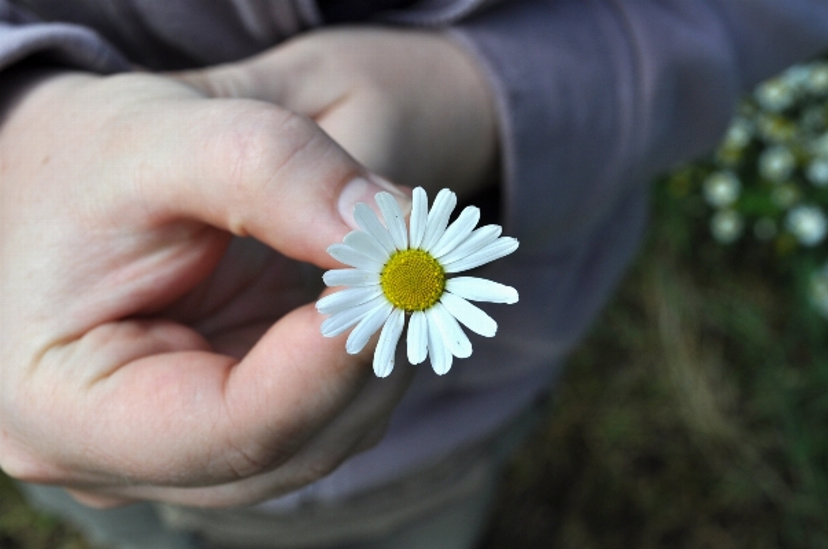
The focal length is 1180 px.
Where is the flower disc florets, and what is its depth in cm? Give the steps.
Pixel: (413, 280)
Endpoints: (383, 270), (444, 291)
Size in the image = √((444 - 383)² + (291 - 270)²) = 65 px
True size ≈ 1.2 cm
Depth = focal length × true size / size in the image = 1180 × 1.2 / 65 = 21.8 cm
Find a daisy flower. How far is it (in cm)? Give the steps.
Pixel: (414, 281)
Endpoints: (322, 332), (499, 234)
Size in the image = √((499 - 322)² + (332 - 234)²) = 202 px
True size ≈ 3.7 cm
Depth = focal length × true size / size in the image = 1180 × 3.7 / 202 = 21.6 cm
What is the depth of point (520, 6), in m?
0.29
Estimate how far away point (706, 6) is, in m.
0.31
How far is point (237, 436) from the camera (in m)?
0.22
